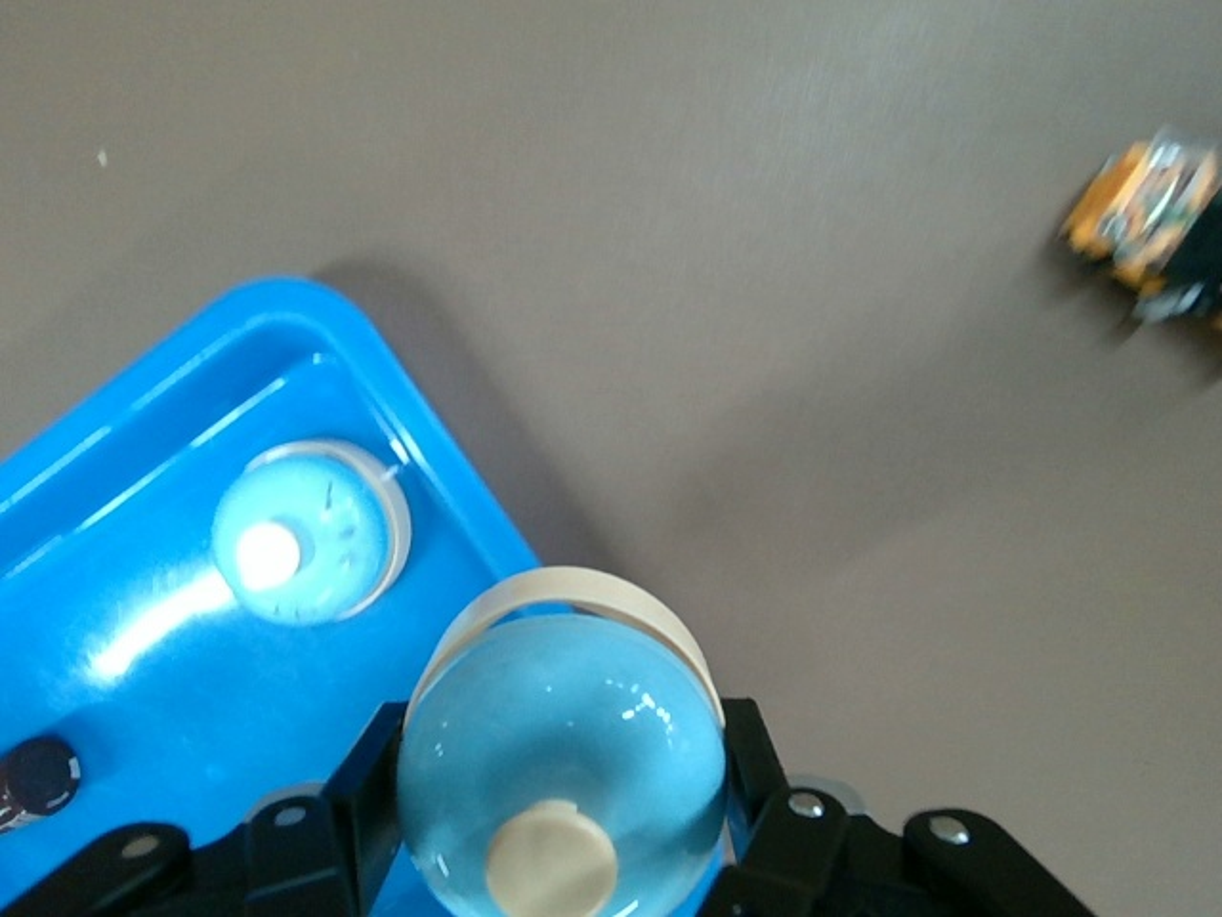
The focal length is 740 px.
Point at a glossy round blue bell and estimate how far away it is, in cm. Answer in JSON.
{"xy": [562, 755], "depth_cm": 11.4}
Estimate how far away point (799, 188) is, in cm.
24.8
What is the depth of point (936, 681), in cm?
27.1
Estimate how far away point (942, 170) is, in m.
0.24
